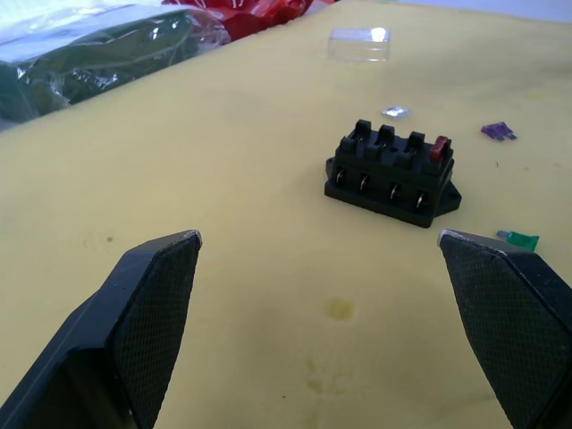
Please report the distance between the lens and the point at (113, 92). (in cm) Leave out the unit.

39.3

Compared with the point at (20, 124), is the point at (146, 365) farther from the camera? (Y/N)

N

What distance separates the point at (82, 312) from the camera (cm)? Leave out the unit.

6.0

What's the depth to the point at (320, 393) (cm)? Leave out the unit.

13.1

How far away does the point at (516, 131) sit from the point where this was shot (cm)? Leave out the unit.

26.5

